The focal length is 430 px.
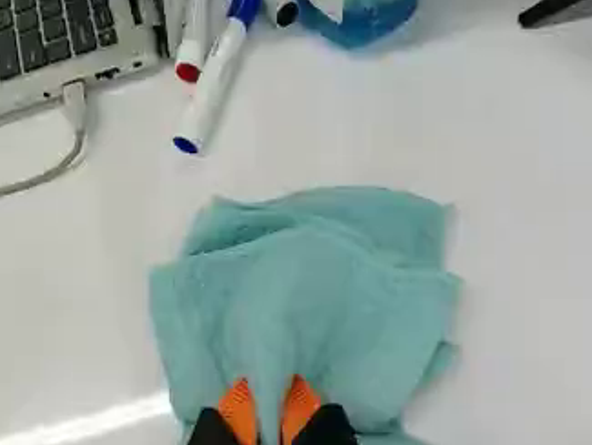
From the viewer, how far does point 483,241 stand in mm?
247

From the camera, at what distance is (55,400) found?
0.21 meters

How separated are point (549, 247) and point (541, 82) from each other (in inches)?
4.16

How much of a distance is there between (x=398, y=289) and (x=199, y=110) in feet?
0.54

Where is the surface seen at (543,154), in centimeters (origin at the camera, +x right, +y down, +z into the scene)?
(14.0, -3.6, 27.0)

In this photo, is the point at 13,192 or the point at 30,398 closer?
the point at 30,398

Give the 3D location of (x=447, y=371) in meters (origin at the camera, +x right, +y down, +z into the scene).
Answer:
(0.077, 0.075, 0.215)

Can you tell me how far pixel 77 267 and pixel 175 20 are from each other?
176mm

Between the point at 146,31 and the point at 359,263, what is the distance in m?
0.22

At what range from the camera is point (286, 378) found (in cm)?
15.9

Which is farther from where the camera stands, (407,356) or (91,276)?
(91,276)

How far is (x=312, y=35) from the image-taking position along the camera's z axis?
1.041ft

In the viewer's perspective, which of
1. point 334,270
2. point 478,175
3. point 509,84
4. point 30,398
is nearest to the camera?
point 334,270

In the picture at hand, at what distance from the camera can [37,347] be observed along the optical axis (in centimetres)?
22.7

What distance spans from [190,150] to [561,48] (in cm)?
23.4

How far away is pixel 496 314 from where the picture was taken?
0.748 feet

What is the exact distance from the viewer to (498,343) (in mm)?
221

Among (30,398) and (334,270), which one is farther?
(30,398)

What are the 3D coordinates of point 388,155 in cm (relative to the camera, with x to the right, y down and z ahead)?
(5.4, -3.6, 27.3)

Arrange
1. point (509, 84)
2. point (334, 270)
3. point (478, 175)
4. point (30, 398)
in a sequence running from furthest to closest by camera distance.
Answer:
point (509, 84) → point (478, 175) → point (30, 398) → point (334, 270)

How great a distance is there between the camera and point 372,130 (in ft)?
0.92

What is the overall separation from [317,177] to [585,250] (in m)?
0.15

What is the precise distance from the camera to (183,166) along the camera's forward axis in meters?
0.28
